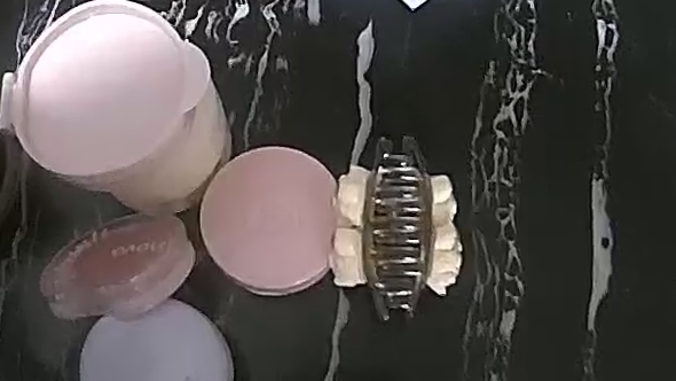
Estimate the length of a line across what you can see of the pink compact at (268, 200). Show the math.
Physical size ≈ 5.2 cm
Edges: (268, 147), (268, 294)
Size in pixels = 294 − 147 = 147 px
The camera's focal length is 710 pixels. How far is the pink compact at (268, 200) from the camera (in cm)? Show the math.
Distance from the camera = focal length × physical size / size in pixels = 710 × 5.2 / 147 = 25.1 cm
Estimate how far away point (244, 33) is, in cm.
28.8
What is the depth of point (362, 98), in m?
0.280
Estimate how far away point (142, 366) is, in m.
0.210
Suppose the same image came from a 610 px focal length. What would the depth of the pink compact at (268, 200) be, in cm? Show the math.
Distance from the camera = focal length × physical size / size in pixels = 610 × 5.2 / 147 = 21.6 cm
